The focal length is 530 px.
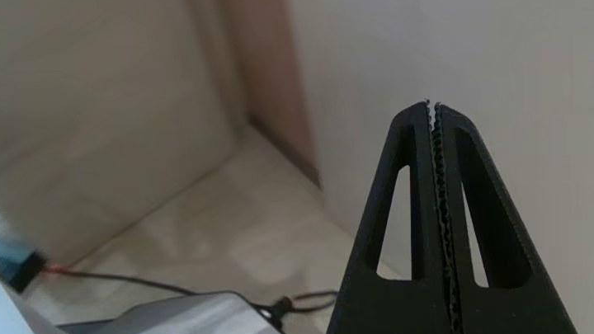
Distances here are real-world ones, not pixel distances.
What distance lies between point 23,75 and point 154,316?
0.388 metres

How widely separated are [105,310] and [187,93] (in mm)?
416

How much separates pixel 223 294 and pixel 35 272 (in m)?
0.487

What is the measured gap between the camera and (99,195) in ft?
3.334

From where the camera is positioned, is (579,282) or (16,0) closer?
(579,282)

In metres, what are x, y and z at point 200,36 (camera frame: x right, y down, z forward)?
(-0.165, -0.232, 0.970)

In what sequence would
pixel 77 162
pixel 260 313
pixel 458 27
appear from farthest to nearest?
pixel 77 162 → pixel 260 313 → pixel 458 27

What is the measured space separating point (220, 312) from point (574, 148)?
51.7cm

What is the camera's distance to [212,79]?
1031 millimetres

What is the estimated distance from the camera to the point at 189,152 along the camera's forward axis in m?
1.089

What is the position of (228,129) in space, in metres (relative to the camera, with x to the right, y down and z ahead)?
(-0.134, -0.078, 1.127)

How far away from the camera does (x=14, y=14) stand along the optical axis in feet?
2.498

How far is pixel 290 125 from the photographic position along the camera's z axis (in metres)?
1.017

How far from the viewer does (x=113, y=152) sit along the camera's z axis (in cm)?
98.3

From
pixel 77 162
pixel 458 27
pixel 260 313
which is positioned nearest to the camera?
pixel 458 27

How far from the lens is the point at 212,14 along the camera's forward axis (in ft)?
3.141

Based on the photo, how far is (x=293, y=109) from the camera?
0.953m

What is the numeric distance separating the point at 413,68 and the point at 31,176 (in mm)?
671

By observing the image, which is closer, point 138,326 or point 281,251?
point 138,326

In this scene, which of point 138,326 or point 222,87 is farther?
point 222,87

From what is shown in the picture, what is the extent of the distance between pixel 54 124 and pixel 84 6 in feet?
0.638

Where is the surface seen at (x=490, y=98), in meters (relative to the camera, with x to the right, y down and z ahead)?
(0.173, -0.061, 0.451)

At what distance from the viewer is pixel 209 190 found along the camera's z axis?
1.105 metres
